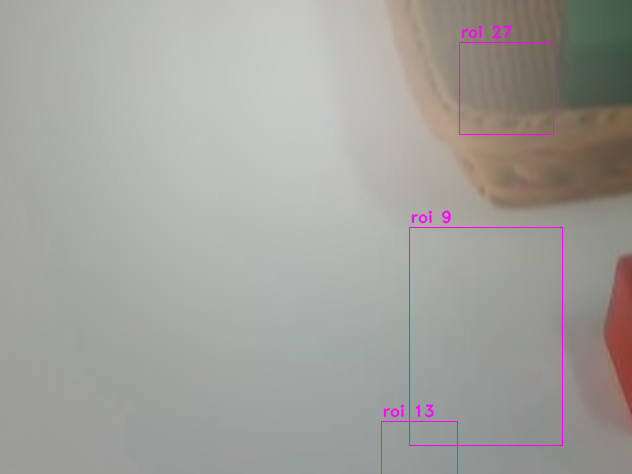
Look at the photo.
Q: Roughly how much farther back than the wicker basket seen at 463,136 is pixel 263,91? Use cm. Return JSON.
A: {"value_cm": 11.4}
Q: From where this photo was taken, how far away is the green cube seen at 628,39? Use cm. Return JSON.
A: {"value_cm": 50.3}
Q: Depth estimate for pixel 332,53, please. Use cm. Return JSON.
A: {"value_cm": 60.2}
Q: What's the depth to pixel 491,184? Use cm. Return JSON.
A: {"value_cm": 51.6}
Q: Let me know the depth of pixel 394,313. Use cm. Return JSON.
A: {"value_cm": 49.6}
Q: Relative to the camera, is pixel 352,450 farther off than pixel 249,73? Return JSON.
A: {"value": false}
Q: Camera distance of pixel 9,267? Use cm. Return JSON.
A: {"value_cm": 52.1}
